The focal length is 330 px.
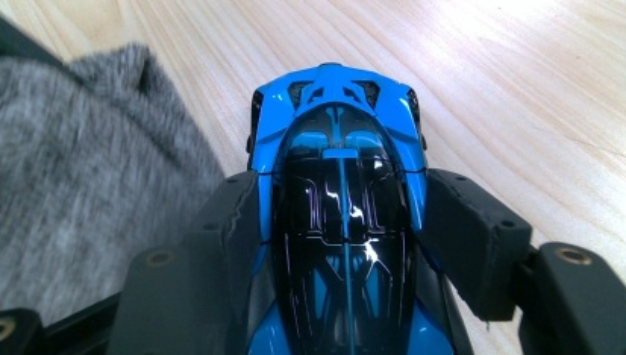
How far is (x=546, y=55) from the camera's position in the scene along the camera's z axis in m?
0.176

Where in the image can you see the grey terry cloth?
(84, 176)

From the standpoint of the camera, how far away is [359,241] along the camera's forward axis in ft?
0.303

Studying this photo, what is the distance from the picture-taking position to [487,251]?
6.5 centimetres

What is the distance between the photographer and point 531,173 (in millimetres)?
142

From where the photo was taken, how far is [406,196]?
0.355 ft

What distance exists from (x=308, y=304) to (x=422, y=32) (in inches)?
6.44

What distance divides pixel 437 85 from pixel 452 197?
108mm

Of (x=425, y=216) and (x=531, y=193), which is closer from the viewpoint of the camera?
(x=425, y=216)

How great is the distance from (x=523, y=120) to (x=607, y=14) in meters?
0.105

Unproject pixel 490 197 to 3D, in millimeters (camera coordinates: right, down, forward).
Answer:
(40, 5, 75)

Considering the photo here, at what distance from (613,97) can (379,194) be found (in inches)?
5.85

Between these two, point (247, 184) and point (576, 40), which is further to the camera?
point (576, 40)

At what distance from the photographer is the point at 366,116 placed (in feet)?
0.415

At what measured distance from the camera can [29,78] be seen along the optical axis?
0.333ft

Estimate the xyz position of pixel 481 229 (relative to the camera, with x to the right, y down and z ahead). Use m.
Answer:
(0.034, 0.011, 0.067)

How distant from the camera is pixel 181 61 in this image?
0.176 meters

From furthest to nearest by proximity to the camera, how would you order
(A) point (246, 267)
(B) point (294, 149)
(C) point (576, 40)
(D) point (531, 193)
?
(C) point (576, 40) > (D) point (531, 193) > (B) point (294, 149) > (A) point (246, 267)
